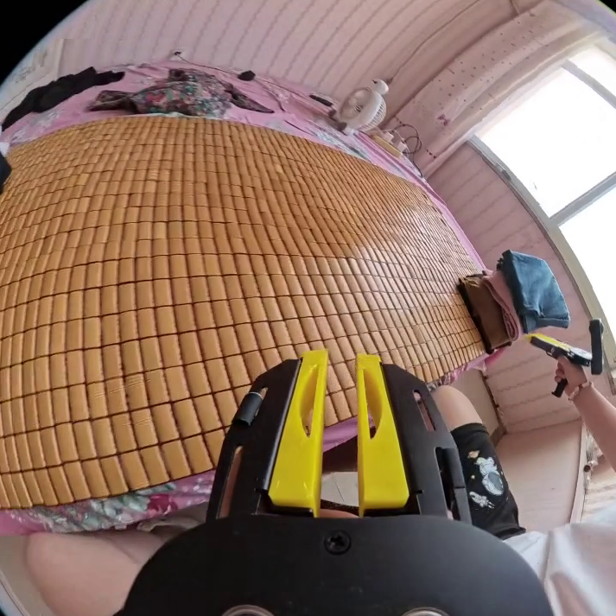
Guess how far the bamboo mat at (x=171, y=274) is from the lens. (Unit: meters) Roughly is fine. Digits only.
0.33
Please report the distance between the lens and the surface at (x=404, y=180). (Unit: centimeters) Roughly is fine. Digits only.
108
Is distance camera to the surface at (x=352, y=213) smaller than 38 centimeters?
No.
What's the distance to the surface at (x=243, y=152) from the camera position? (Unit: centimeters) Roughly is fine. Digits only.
58
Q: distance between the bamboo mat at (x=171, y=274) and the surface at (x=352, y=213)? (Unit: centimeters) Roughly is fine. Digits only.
48
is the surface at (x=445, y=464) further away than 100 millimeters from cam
No.
